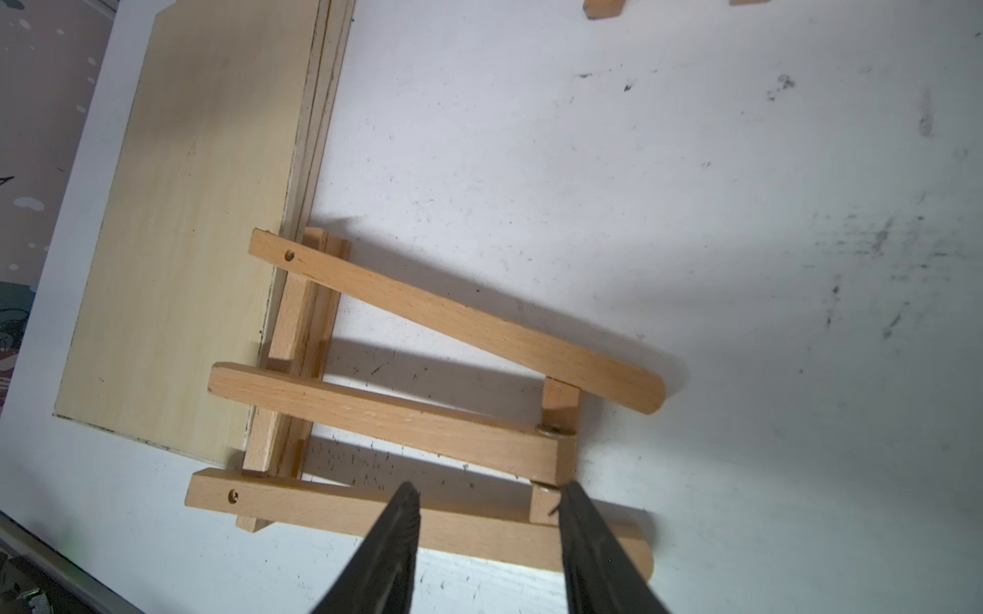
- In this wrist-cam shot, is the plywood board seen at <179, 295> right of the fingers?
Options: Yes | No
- No
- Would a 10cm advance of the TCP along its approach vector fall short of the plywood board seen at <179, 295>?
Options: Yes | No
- Yes
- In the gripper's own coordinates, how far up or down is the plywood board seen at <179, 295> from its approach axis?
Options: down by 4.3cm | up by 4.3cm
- down by 4.3cm
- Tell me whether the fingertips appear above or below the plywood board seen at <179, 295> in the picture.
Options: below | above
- below
